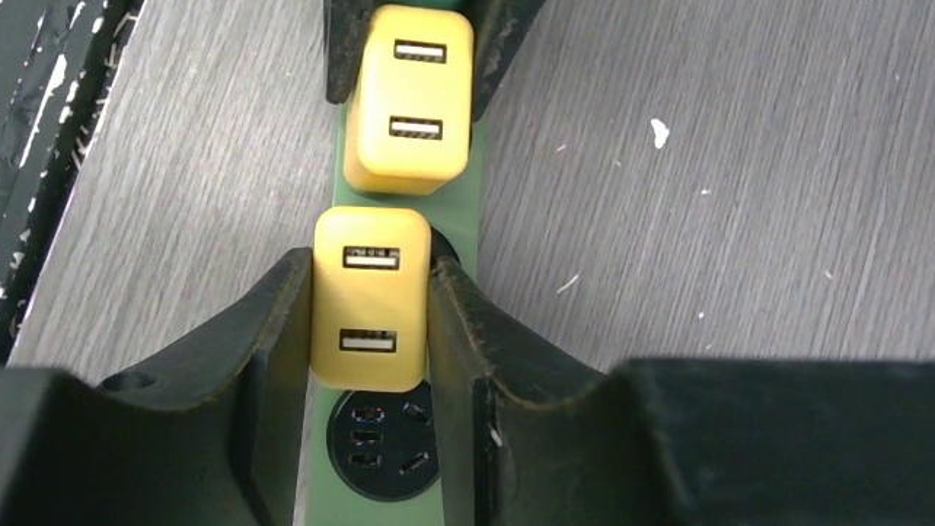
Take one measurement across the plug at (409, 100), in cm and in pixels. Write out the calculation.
Physical size ≈ 2.7 cm
Endpoints: (353, 96), (469, 106)
Size in pixels = √((469 − 353)² + (106 − 96)²) = 116 px
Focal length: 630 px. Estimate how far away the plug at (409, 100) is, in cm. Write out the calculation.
Depth = focal length × physical size ÷ size in pixels = 630 × 2.7 ÷ 116 = 14.7 cm
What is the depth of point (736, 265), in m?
0.227
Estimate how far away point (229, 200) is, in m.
0.220
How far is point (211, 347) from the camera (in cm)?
8.9
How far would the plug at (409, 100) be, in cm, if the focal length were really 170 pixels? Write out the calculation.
Depth = focal length × physical size ÷ size in pixels = 170 × 2.7 ÷ 116 = 4.0 cm
